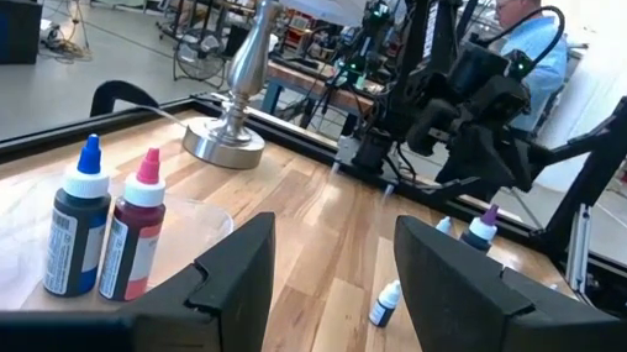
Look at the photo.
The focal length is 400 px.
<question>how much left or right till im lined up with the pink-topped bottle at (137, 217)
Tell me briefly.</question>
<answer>Close to 12.7 cm to the left.</answer>
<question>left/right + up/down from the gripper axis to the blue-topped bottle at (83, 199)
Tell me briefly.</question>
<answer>You'd move 15.6 cm to the left and 5.4 cm down.</answer>
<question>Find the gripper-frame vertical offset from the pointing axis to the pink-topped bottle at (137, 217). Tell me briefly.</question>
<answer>It's 7.2 cm down.</answer>
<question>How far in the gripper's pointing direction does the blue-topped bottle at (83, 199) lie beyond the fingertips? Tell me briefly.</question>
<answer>13.9 cm along the approach axis.</answer>
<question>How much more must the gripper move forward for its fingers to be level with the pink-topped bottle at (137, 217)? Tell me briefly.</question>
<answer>Something like 14.9 cm.</answer>
